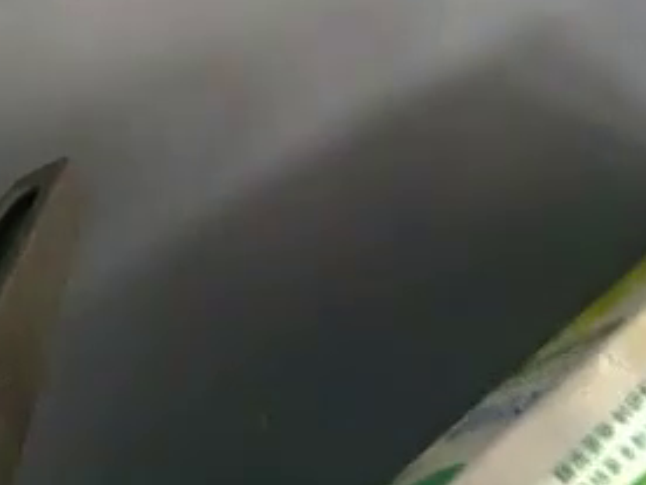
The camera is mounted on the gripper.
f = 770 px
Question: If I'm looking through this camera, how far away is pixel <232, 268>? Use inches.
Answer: 6.8 inches

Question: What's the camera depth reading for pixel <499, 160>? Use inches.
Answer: 7.6 inches

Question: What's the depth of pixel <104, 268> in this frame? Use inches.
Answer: 6.6 inches

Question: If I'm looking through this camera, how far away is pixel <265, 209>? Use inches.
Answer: 7.1 inches

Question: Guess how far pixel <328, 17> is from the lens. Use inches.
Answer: 8.1 inches

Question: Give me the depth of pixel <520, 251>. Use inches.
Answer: 7.3 inches

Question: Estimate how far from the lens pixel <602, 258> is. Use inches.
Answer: 7.4 inches

